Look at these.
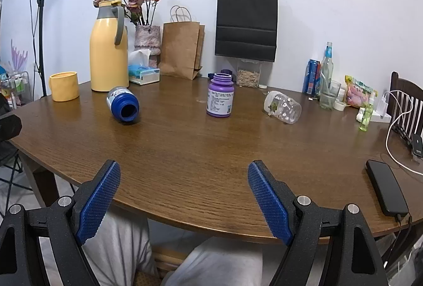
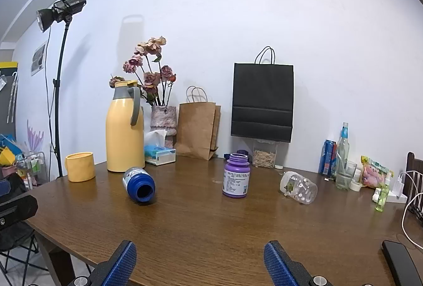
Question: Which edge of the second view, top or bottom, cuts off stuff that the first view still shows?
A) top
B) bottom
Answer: B) bottom

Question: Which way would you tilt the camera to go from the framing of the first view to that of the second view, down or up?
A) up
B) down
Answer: A) up

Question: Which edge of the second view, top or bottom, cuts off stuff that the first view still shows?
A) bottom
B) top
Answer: A) bottom

